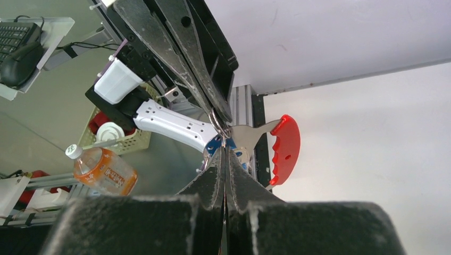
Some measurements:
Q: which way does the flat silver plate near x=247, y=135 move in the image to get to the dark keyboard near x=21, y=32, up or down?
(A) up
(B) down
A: (A)
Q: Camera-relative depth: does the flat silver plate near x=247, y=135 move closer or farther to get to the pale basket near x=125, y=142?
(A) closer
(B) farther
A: (B)
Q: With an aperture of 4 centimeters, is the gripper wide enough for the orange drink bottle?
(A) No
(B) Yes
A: (A)
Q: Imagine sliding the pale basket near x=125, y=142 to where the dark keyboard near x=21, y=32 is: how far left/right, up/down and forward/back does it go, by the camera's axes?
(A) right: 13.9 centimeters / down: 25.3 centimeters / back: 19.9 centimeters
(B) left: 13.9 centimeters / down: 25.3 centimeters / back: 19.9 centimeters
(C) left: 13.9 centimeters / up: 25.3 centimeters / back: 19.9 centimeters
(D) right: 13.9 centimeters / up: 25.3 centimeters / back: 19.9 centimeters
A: (C)
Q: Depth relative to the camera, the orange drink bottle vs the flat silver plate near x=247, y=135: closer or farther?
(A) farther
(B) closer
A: (A)
